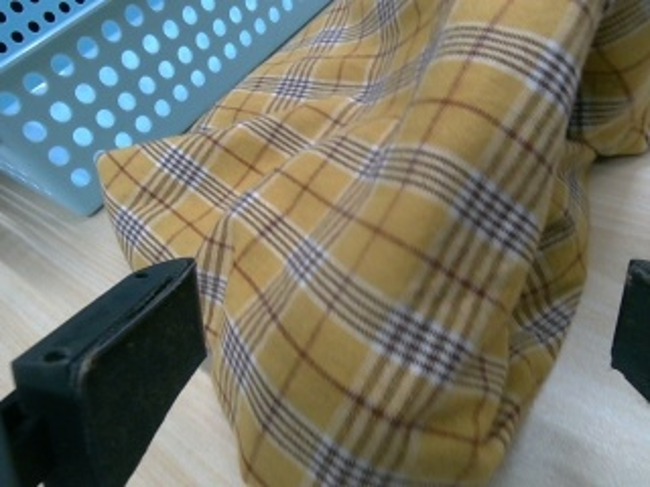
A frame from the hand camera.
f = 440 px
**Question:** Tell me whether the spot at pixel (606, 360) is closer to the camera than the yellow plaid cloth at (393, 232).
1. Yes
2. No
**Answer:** 2.

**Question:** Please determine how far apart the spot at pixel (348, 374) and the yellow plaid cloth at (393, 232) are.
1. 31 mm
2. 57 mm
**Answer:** 1.

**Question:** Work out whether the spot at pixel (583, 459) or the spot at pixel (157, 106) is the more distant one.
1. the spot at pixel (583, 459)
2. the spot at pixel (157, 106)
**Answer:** 2.

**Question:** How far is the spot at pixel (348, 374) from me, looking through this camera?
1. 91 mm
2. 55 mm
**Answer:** 1.

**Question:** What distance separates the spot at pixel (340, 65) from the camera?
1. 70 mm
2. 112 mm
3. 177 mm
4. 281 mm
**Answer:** 3.

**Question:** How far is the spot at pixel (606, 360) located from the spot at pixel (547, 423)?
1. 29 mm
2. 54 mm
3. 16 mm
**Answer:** 1.

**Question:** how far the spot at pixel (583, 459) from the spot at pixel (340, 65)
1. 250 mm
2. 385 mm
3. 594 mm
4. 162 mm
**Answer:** 4.

